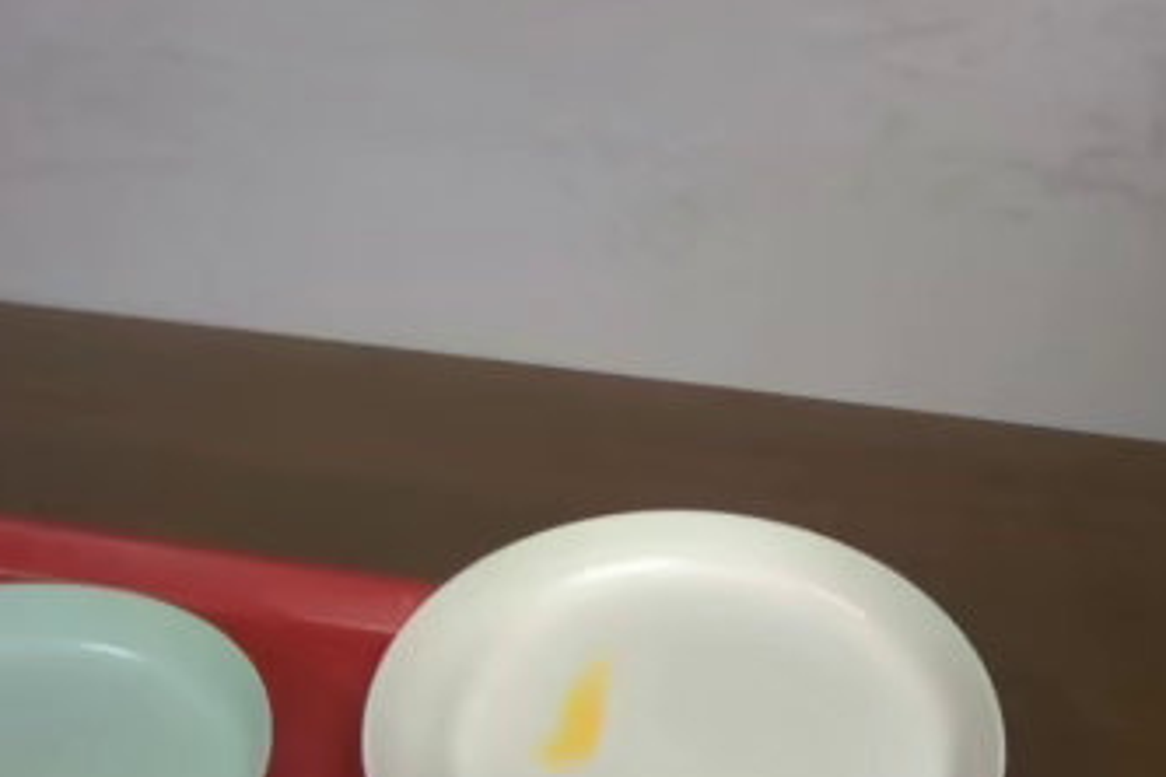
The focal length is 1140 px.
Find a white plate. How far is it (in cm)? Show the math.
Location: (684, 736)
Edges: (362, 749), (1003, 749)
Size in pixels = 1003 − 362 = 641 px
Real size ≈ 18.6 cm
Distance from the camera = focal length × real size / size in pixels = 1140 × 18.6 / 641 = 33.1 cm
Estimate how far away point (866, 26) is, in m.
0.538
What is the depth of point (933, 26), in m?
0.536
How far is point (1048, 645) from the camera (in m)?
0.438
